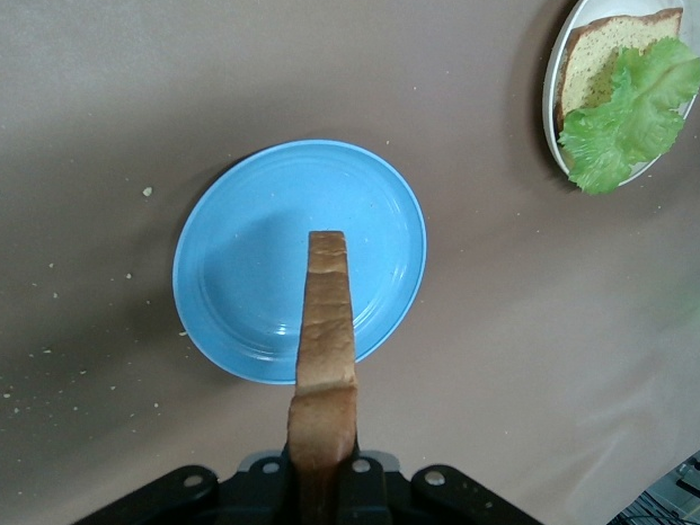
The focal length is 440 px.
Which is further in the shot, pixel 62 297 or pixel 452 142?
pixel 452 142

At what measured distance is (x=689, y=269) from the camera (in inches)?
23.42

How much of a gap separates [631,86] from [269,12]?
31.1 cm

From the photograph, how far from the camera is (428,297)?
421 mm

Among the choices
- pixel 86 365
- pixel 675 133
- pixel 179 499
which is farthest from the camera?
pixel 675 133

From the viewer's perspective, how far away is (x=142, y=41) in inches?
10.03

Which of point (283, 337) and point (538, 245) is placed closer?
point (283, 337)

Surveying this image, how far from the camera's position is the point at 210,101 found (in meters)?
0.28

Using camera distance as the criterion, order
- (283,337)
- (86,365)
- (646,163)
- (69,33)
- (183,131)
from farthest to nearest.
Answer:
(646,163), (283,337), (86,365), (183,131), (69,33)

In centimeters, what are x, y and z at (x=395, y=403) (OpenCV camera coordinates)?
(4.7, 14.8, 45.6)

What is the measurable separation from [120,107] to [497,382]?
466mm

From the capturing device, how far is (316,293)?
6.76 inches

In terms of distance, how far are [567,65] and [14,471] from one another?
0.53m

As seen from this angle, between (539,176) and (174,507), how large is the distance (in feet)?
1.37

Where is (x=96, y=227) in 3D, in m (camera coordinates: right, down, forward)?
(-0.163, -0.023, 0.281)

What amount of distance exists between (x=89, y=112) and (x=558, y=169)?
39.8 centimetres

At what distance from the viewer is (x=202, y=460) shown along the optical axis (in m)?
0.38

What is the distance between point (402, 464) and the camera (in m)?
0.50

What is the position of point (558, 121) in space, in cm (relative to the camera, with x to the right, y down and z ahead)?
(18.1, -12.3, 37.7)

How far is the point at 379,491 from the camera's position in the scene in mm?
102

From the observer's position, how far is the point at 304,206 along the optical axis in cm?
32.7

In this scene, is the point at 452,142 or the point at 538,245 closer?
the point at 452,142

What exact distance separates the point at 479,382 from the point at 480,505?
1.403 feet
